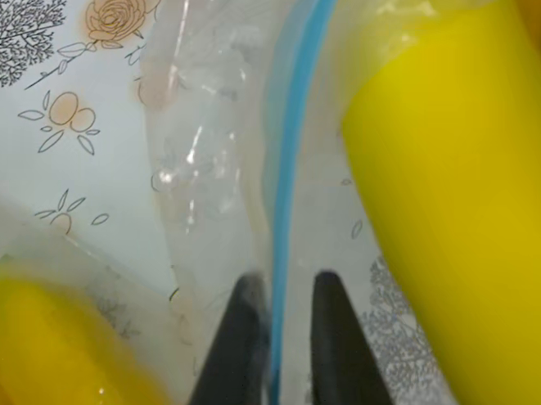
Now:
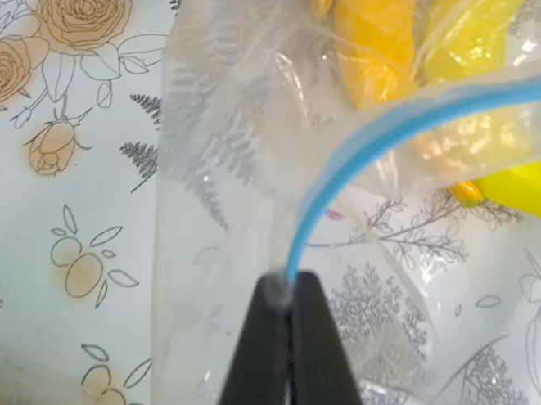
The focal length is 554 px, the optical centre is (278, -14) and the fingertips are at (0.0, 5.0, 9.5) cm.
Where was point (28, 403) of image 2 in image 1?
[122, 308]
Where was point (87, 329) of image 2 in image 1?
[177, 251]
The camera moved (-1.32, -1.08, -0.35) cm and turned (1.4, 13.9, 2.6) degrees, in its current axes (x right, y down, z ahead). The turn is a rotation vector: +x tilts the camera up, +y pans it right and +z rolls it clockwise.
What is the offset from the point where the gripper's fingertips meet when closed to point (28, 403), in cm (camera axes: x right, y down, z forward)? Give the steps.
In image 1: (122, 308)
Lens distortion: small
With the camera's turn undone = (122, 308) rotated by (-1.4, -13.9, -2.6) degrees = (-23, 372)
Disparity in x = -23 − 28 = -51 px
Pixels from centre = -23 − 278 = -301 px
Depth = (focal length × move right − pixels from centre × move ahead) ÷ disparity = (554 × (-1.32) − (-301) × (-0.35)) ÷ (-51) = (-731.28 − 105.35) ÷ (-51) = -836.63 ÷ (-51) = 16.4 cm
Right of the camera ≈ -7.5 cm
Down from the camera ≈ 11.6 cm
Offset = (right, down, depth) − fingertips = (-7.5, 11.6, 16.4) − (0.0, 5.0, 9.5) = (-7.5, 6.6, 6.9) cm
If I closed now, would that point be between the fingertips? no
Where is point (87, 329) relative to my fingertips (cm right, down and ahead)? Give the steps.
In image 1: (177, 251)
Lens distortion: small
With the camera's turn undone = (177, 251) rotated by (-1.4, -13.9, -2.6) degrees = (40, 297)
Disparity in x = 40 − 87 = -47 px
Pixels from centre = 40 − 278 = -238 px
Depth = (focal length × move right − pixels from centre × move ahead) ÷ disparity = (554 × (-1.32) − (-238) × (-0.35)) ÷ (-47) = (-731.28 − 83.3) ÷ (-47) = -814.58 ÷ (-47) = 17.3 cm
Right of the camera ≈ -6.0 cm
Down from the camera ≈ 10.1 cm
Offset = (right, down, depth) − fingertips = (-6.0, 10.1, 17.3) − (0.0, 5.0, 9.5) = (-6.0, 5.1, 7.8) cm
If I closed now, would that point be between the fingertips? no
